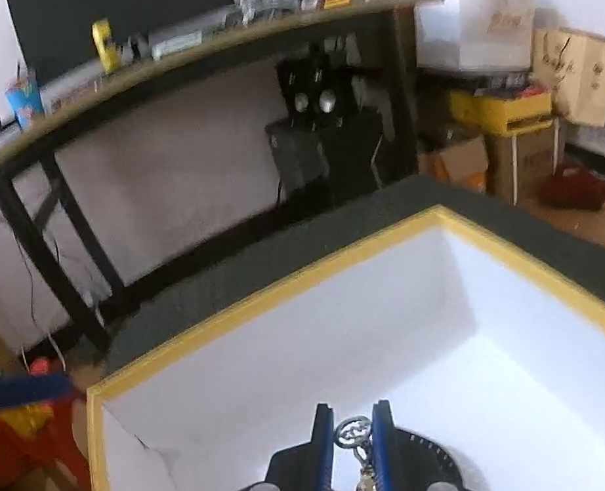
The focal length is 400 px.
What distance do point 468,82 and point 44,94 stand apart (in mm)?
1253

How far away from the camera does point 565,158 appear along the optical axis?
4.201 ft

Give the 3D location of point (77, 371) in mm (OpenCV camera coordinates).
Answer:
(-777, 382, 1164)

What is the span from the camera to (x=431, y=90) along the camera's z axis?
1.306m

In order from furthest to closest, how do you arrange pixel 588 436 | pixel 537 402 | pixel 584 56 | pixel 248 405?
pixel 584 56, pixel 248 405, pixel 537 402, pixel 588 436

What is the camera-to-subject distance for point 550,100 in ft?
3.526

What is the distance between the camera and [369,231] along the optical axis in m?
0.519

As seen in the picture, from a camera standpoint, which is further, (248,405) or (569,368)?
(248,405)

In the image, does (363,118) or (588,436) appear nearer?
(588,436)

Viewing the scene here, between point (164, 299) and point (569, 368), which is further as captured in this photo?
point (164, 299)

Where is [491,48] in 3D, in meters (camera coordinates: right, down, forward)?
(0.587, -0.687, 1.119)

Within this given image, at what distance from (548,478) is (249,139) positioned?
4.242 feet

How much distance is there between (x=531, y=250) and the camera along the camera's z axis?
15.93 inches

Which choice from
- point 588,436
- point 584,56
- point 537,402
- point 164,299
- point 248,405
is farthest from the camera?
point 584,56

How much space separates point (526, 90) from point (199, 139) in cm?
105.5

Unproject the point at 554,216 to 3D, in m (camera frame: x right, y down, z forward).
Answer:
(0.831, -0.132, 1.167)

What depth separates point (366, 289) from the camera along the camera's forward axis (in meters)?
0.318

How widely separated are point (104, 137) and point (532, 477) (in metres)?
1.315

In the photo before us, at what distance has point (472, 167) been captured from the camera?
3.756ft

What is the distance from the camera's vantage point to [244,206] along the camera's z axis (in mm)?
1435

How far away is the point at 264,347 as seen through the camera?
0.301 metres

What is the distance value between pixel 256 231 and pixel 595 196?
122.2cm

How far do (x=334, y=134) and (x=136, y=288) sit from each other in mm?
861
